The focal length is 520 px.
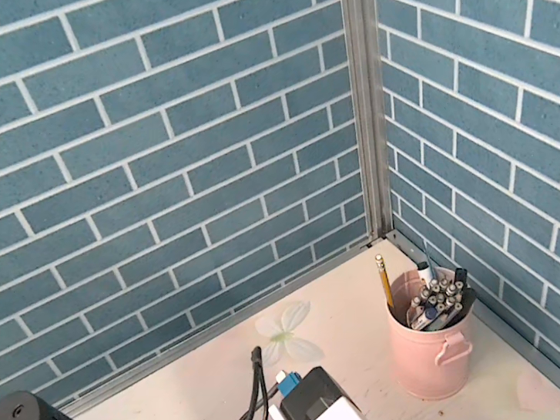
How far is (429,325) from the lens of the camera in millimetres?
514

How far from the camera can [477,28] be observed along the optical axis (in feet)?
1.717

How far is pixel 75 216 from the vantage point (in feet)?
2.061

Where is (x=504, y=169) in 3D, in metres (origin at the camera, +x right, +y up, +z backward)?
(0.249, 0.040, -0.564)

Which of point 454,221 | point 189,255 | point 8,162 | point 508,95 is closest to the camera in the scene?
point 508,95

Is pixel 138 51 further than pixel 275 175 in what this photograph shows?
No

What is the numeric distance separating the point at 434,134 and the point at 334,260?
0.271 meters

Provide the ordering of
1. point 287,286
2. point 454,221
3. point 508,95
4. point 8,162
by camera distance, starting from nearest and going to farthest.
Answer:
point 508,95
point 8,162
point 454,221
point 287,286

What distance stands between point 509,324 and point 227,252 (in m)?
0.397

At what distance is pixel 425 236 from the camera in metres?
0.768

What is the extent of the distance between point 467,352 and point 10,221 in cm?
52.4

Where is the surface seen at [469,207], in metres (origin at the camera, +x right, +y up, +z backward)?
(0.241, 0.001, -0.644)

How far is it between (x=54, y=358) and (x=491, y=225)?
591mm

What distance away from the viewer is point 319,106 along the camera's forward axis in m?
0.726

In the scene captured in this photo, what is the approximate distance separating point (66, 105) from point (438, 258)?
1.739 ft

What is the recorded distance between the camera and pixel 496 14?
0.494 metres

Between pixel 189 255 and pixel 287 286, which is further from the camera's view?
pixel 287 286

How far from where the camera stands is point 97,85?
57.6 cm

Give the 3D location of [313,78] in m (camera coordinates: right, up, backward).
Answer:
(0.048, 0.161, -0.701)

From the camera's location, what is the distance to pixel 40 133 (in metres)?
0.570

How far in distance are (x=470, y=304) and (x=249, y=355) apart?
0.305 metres

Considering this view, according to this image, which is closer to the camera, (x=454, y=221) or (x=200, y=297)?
(x=454, y=221)

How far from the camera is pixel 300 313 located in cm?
73.3
